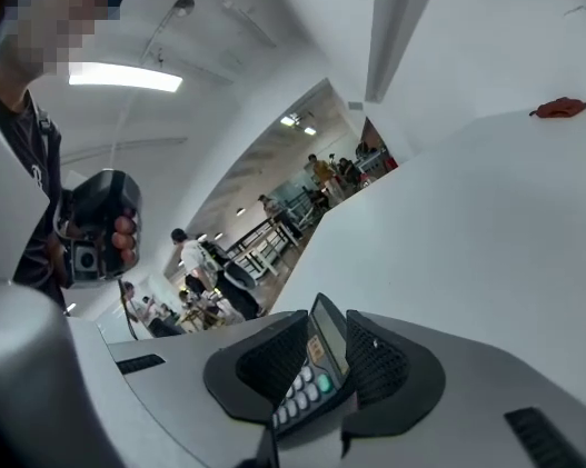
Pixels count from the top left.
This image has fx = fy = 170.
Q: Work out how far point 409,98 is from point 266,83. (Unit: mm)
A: They're about 1898 mm apart.
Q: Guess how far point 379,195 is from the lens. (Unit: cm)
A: Point 379,195 sits about 52.1 cm away.
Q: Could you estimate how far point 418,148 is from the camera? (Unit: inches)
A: Its depth is about 52.2 in.
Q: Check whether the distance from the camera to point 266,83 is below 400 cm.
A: Yes.
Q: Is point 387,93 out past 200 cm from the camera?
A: No.
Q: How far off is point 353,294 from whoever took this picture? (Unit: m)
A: The depth is 0.236 m.
